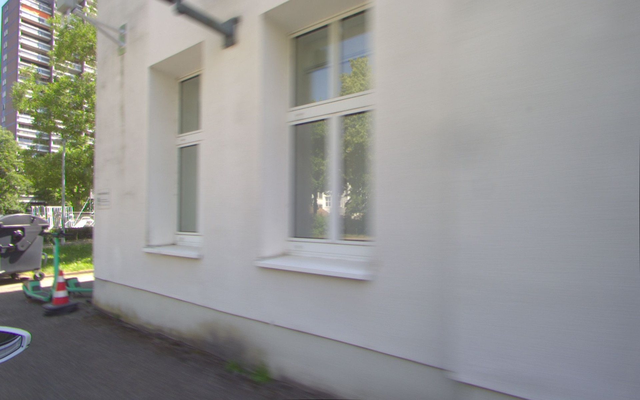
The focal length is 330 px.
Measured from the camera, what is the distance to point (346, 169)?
3133 mm

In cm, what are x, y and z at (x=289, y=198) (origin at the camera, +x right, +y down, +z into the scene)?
(-32, -8, 338)

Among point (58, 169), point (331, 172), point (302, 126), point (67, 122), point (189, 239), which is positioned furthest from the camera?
point (58, 169)

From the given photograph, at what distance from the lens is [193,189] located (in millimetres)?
4802

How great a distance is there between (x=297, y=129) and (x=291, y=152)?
24 centimetres

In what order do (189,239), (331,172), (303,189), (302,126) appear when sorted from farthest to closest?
(189,239) > (303,189) > (302,126) > (331,172)

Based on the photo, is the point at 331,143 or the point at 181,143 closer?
the point at 331,143

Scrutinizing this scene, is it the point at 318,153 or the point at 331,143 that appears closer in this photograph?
the point at 331,143

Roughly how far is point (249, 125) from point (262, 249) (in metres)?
1.16

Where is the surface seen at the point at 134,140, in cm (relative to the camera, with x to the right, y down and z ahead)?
(-252, -86, 445)

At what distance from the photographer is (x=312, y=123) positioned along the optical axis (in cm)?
324

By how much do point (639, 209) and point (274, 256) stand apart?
8.54 feet

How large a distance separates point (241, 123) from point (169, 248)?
85.8 inches

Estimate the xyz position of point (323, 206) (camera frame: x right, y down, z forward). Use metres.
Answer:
(0.04, 0.00, 3.75)

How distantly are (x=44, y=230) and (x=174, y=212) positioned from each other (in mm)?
4958

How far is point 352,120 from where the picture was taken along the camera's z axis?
299cm

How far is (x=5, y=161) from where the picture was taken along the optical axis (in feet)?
147

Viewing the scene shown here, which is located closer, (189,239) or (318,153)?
(318,153)

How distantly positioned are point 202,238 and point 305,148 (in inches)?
68.3

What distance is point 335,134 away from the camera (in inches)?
121

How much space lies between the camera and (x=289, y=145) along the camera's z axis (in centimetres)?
341

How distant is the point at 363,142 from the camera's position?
3460 millimetres

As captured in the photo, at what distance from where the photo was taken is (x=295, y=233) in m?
3.39
